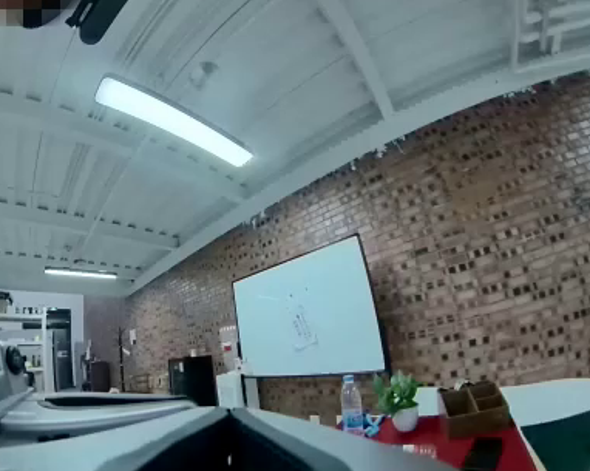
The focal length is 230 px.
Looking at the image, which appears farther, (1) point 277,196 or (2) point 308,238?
(1) point 277,196

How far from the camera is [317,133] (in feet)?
7.817

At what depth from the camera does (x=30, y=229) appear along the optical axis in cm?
192.2

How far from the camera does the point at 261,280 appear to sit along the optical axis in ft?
6.360

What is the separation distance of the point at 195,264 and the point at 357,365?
244.1cm

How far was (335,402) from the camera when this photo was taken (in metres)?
1.621

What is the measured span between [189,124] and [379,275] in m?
1.708

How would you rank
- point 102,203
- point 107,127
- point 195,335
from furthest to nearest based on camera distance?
point 195,335 → point 102,203 → point 107,127

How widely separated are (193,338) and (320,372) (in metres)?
1.967

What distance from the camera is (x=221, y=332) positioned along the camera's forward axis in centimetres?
209.2

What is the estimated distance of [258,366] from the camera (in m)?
1.703

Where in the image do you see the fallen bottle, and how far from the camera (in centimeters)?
[423,448], 46.7 centimeters

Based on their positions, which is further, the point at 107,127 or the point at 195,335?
the point at 195,335

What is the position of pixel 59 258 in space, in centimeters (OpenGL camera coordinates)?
(-399.7, -16.6, -273.5)

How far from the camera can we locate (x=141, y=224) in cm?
285.4

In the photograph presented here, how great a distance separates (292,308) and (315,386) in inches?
29.73

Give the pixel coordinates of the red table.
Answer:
(508, 465)

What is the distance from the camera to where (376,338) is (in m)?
1.369

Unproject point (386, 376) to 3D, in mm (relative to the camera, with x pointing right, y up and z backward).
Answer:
(719, -965, -1503)
